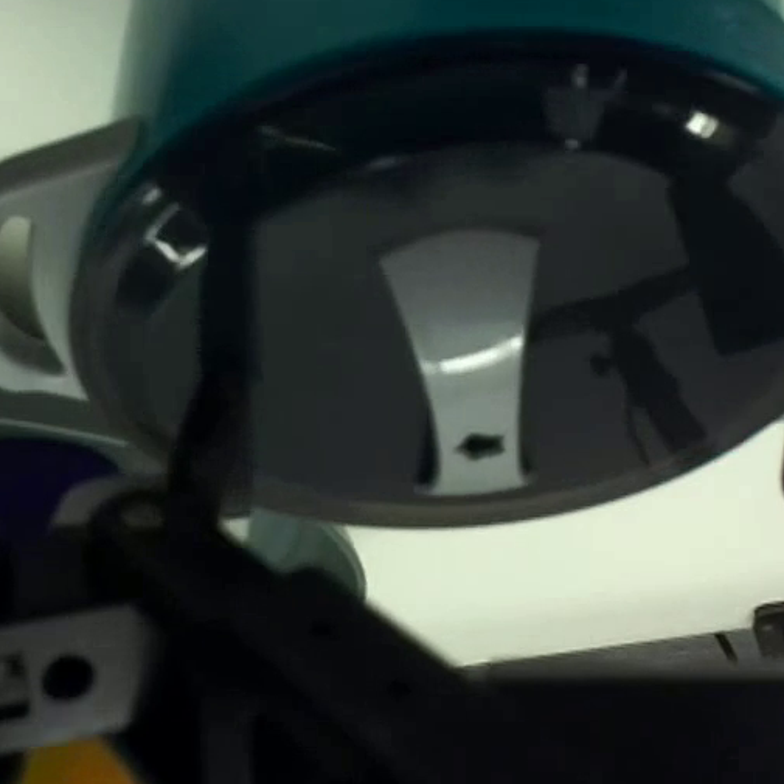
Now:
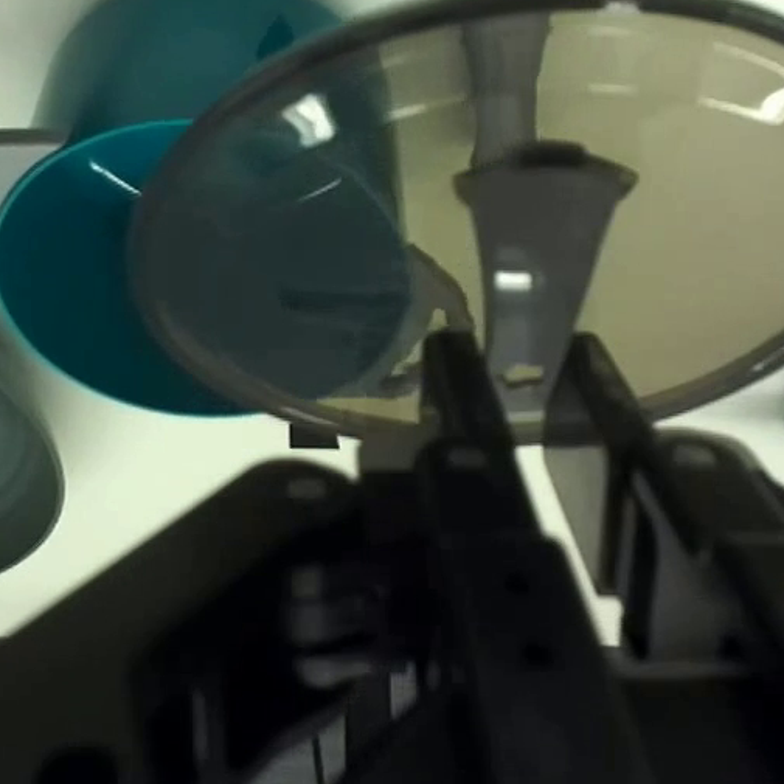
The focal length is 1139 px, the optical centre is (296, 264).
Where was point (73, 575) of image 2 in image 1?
[407, 610]
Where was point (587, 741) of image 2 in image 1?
on the gripper
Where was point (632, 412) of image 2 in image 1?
on the gripper
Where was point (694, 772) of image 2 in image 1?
on the gripper
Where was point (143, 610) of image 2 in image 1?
on the gripper
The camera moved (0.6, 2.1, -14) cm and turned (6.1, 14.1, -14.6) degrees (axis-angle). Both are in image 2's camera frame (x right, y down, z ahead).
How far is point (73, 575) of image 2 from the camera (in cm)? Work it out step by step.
Same point in image 1: (407, 610)
Lens distortion: small
Corrected for the turn = (407, 610) rotated by (-6.1, -14.1, 14.6) degrees = (14, 735)
Parallax in y = 735 - 575 = 160 px
Pixels from centre = 735 - 264 = 471 px
Depth = (focal length · move down - pixels from centre · move ahead) / parallax = (1139 · 2.1 - 471 · (-14)) / 160 = (2391.9 - (-6594)) / 160 = 8985.9 / 160 = 56.2 cm
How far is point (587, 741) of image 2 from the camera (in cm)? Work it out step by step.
Same point in image 1: it moves with the camera, so can't triangulate
Depth ≈ 7.8 cm
